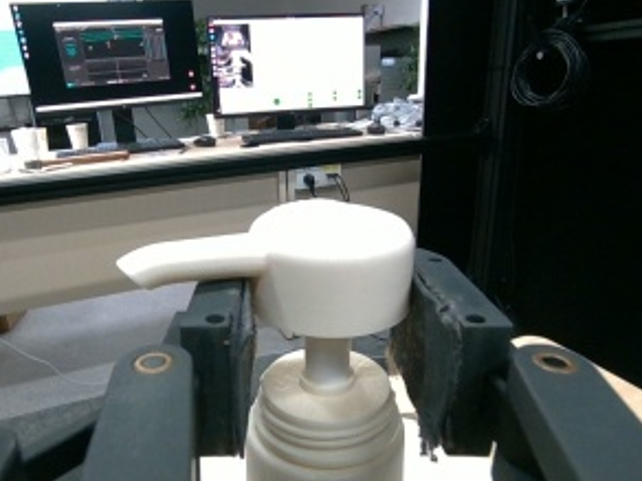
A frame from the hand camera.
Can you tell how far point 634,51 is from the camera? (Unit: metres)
1.099 m

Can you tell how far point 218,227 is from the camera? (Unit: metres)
1.650 m

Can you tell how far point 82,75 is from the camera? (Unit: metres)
1.695 m

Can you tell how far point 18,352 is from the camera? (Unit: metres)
1.850 m

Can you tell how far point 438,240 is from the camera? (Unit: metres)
1.535 m

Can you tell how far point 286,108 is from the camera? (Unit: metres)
1.942 m

